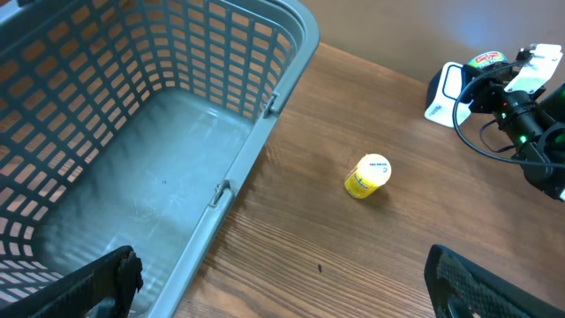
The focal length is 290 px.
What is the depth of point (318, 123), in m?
0.629
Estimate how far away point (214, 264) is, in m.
0.465
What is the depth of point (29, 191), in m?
0.376
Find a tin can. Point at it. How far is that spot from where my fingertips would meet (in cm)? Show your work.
Where the fingertips would meet: at (280, 260), depth ≈ 9.5 cm
Tin can: at (369, 175), depth ≈ 48.6 cm
Ahead = object depth - fingertip depth = 48.6 - 9.5 = 39.1 cm
Right of the fingertips ≈ 14.8 cm
Down from the fingertips ≈ -0.7 cm
Straight-line distance = √(ahead² + right² + down²) = √(39.1² + 14.8² + (-0.7)²) = 41.8 cm
